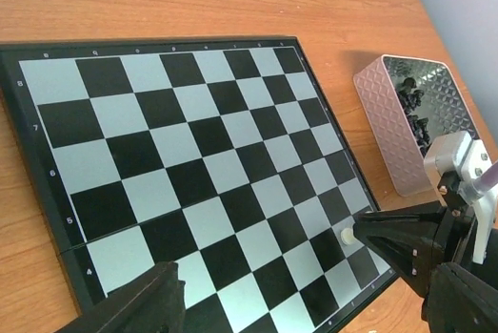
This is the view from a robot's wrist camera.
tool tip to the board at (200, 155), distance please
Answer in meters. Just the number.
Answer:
0.218
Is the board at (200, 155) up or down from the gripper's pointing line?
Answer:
down
